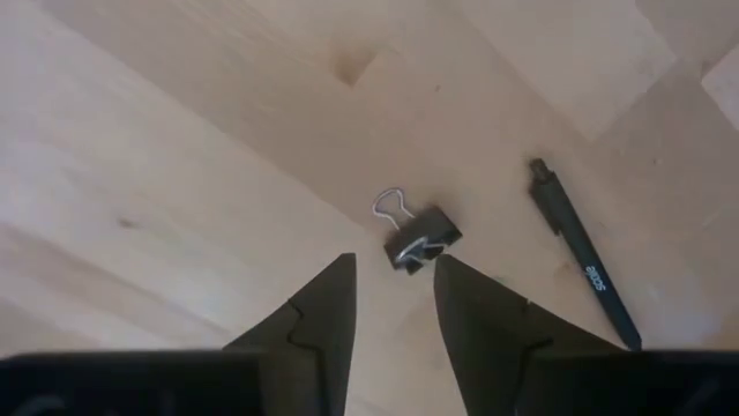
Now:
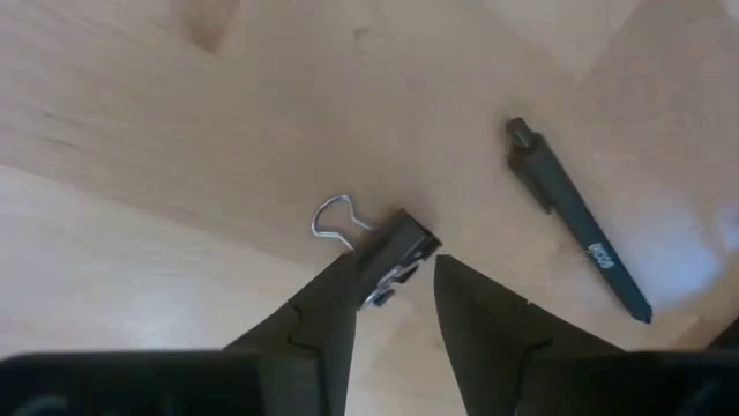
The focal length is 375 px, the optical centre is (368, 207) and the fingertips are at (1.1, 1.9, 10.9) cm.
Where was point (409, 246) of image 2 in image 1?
[438, 233]
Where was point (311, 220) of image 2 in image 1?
[373, 202]
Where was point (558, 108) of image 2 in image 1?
[572, 157]
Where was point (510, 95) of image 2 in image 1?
[536, 142]
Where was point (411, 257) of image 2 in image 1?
[439, 241]
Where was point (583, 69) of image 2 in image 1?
[596, 133]
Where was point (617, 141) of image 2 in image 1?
[619, 191]
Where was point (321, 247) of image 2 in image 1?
[376, 223]
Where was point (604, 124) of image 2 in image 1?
[613, 177]
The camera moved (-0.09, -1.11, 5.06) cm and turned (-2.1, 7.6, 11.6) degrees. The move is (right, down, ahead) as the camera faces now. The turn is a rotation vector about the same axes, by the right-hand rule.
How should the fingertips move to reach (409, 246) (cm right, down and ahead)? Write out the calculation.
Match in image 1: (438, 233)
Lens distortion: small
Without the rotation = (438, 233) rotated by (2.1, -7.6, -11.6) degrees = (390, 210)
Shift in y = 210 − 246 = -36 px
Pixels from centre = 210 − 207 = 3 px
Depth = (focal length × move down − pixels from centre × move ahead) / shift = (375 × (-1.11) − 3 × 5.06) / (-36) = (-416.25 − 15.18) / (-36) = -431.43 / (-36) = 12.0 cm
Right of the camera = (x − centre x) × depth / focal length = (409 − 368) × 12.0 / 375 = 1.3 cm
Down from the camera = (y − centre y) × depth / focal length = (246 − 207) × 12.0 / 375 = 1.2 cm
Offset = (right, down, depth) − fingertips = (1.3, 1.2, 12.0) − (1.1, 1.9, 10.9) = (0.2, -0.7, 1.1) cm
Is that point where the fingertips would close? maybe
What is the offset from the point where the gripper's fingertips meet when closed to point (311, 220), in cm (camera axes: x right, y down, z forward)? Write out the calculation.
Match in image 1: (373, 202)
Lens distortion: small
Without the rotation = (373, 202) rotated by (2.1, -7.6, -11.6) degrees = (321, 192)
Shift in y = 192 − 220 = -28 px
Pixels from centre = 192 − 207 = -15 px
Depth = (focal length × move down − pixels from centre × move ahead) / shift = (375 × (-1.11) − (-15) × 5.06) / (-28) = (-416.25 − (-75.9)) / (-28) = -340.35 / (-28) = 12.2 cm
Right of the camera = (x − centre x) × depth / focal length = (311 − 368) × 12.2 / 375 = -1.9 cm
Down from the camera = (y − centre y) × depth / focal length = (220 − 207) × 12.2 / 375 = 0.4 cm
Offset = (right, down, depth) − fingertips = (-1.9, 0.4, 12.2) − (1.1, 1.9, 10.9) = (-3.0, -1.5, 1.3) cm
Is that point where the fingertips would close? no
